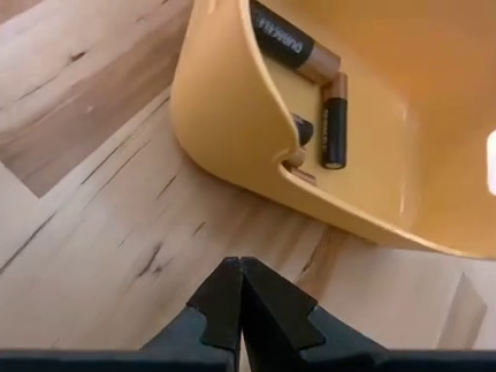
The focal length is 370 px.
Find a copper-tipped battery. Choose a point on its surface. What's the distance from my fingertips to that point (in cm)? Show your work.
Where the fingertips would meet: pixel (244, 276), depth ≈ 11.0 cm
Copper-tipped battery: pixel (334, 151), depth ≈ 15.8 cm
Forward = object depth − fingertip depth = 15.8 − 11.0 = 4.8 cm
Right of the fingertips ≈ 4.3 cm
Down from the fingertips ≈ -4.4 cm
Straight-line distance = √(forward² + right² + down²) = √(4.8² + 4.3² + (-4.4)²) = 7.8 cm
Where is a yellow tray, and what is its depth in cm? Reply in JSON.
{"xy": [445, 63], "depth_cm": 17.4}
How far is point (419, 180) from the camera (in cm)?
19.3
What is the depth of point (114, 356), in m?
0.035
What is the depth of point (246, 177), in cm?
11.4
